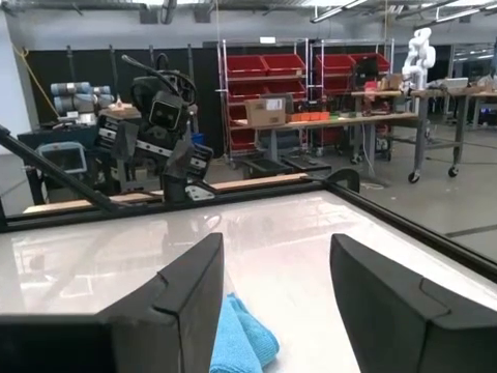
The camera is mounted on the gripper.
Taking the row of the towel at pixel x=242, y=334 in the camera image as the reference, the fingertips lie above it.
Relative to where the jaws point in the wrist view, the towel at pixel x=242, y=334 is 0.18 meters down.
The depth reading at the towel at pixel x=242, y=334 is 0.31 meters.
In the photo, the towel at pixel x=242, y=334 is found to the left of the gripper.
